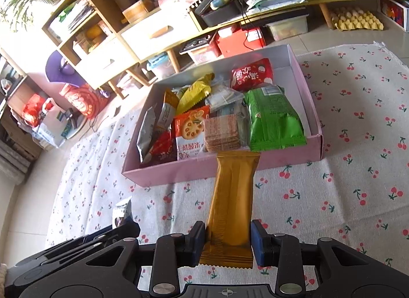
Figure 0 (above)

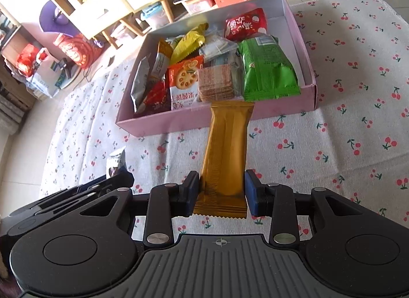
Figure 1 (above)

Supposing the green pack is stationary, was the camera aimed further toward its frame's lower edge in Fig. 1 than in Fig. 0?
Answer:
yes
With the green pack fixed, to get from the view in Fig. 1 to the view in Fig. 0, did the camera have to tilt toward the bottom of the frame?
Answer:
no
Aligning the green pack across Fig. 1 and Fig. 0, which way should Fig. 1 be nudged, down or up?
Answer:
down
